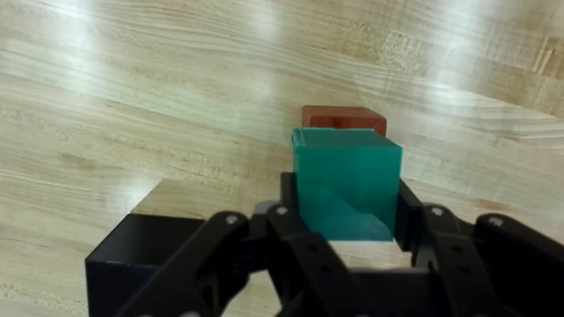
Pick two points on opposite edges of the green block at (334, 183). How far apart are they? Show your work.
Actual size ~ 4.5 cm
Opposite edges: (297, 183), (398, 185)
Apparent size = sqrt((398 - 297)**2 + (185 - 183)**2) = 101 px
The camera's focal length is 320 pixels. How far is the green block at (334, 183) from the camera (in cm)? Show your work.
Distance from the camera = focal length * actual size / apparent size = 320 * 4.5 / 101 = 14.3 cm
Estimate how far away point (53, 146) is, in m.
0.261
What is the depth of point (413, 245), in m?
0.132
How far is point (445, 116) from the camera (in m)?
0.254
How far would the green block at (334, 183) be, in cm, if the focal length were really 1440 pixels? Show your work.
Distance from the camera = focal length * actual size / apparent size = 1440 * 4.5 / 101 = 64.2 cm
